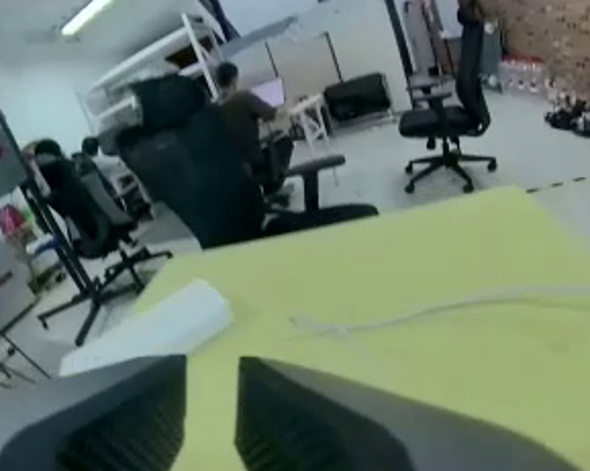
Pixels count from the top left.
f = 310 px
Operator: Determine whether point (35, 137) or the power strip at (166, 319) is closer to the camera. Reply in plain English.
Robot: Between point (35, 137) and the power strip at (166, 319), the one more in the foreground is the power strip at (166, 319).
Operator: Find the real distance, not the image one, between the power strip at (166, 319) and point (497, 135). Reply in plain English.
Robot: The straight-line distance between the power strip at (166, 319) and point (497, 135) is 295.9 cm.
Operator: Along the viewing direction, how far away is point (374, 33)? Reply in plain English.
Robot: Point (374, 33) appears at a camera distance of 355.7 cm.
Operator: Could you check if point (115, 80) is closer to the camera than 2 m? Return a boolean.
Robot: False
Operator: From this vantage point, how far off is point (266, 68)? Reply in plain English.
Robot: The camera is separated from point (266, 68) by 415.9 cm.
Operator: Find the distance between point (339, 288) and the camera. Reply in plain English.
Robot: Measured from the camera, point (339, 288) is 36.0 cm away.
